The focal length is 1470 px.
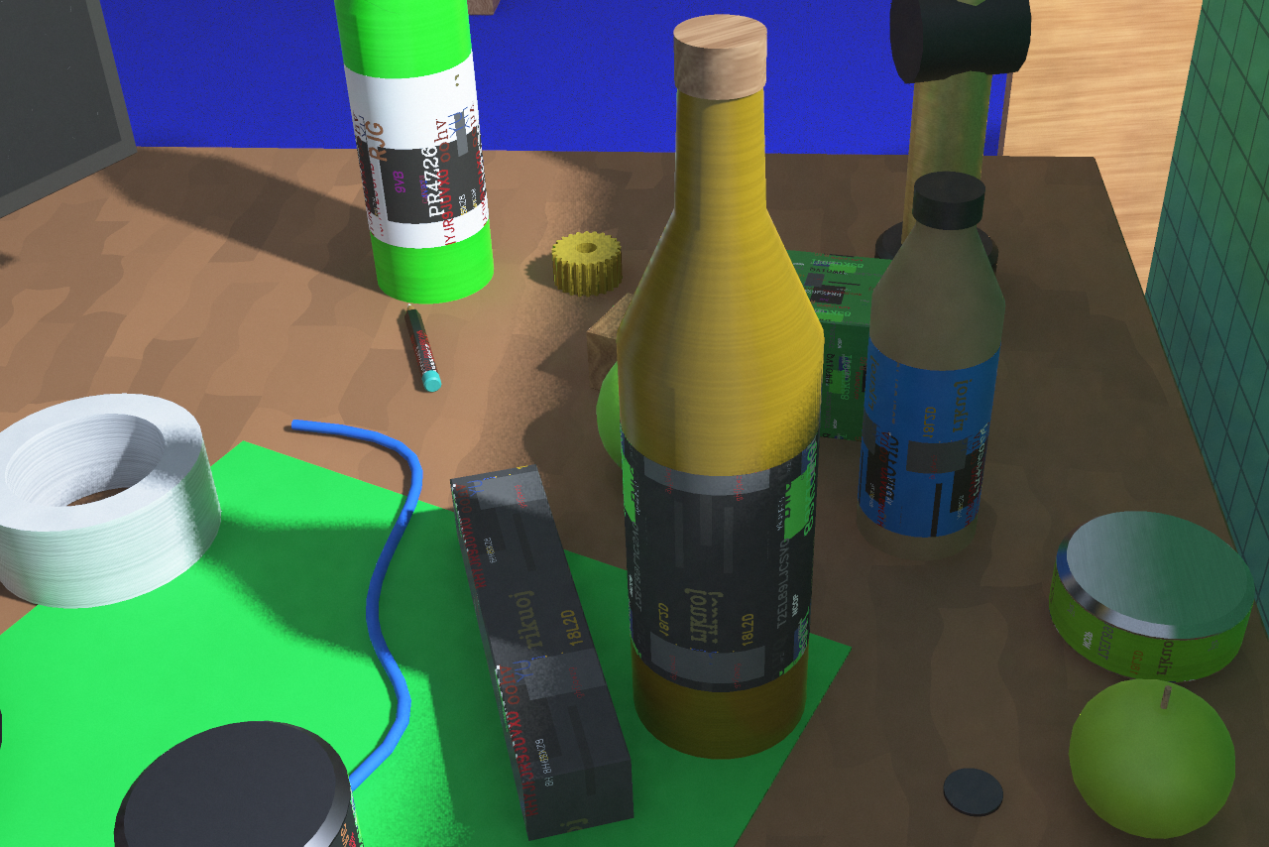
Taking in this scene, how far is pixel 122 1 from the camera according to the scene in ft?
11.121

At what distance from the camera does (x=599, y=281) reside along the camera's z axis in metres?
0.928

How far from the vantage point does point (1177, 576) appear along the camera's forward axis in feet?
2.130

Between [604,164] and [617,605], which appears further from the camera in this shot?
[604,164]

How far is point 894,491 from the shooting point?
2.287 feet

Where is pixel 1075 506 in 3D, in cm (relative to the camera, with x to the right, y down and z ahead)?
(22.4, 4.2, 74.6)

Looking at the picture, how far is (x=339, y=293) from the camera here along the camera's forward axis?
37.17 inches

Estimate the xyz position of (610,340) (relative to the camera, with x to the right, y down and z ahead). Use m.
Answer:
(-0.014, -0.046, 0.818)

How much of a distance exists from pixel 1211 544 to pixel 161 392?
576mm

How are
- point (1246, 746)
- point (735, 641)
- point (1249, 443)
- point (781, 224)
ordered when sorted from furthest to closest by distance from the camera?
point (781, 224) > point (1249, 443) > point (1246, 746) > point (735, 641)

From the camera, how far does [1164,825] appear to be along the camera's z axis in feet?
1.812

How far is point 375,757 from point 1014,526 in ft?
1.094

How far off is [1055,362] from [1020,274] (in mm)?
102

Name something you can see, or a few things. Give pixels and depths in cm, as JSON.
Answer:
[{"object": "can", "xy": [1150, 596], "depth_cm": 63.9}]

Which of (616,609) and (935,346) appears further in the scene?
(616,609)

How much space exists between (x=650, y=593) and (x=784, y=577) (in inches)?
2.09

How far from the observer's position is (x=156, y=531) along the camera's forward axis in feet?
2.300

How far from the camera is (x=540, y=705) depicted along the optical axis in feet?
1.952
